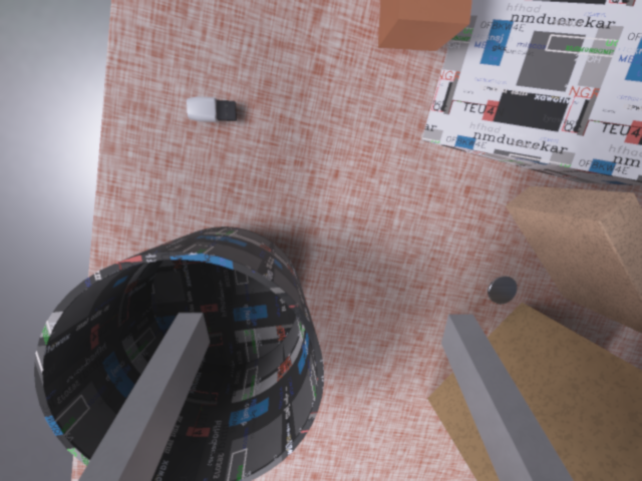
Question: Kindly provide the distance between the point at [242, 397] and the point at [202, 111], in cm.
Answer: 19

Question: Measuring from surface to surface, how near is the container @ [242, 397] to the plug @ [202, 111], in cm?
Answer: 7

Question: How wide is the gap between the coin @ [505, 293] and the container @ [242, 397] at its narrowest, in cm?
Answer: 15

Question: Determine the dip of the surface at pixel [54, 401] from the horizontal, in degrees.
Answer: 87

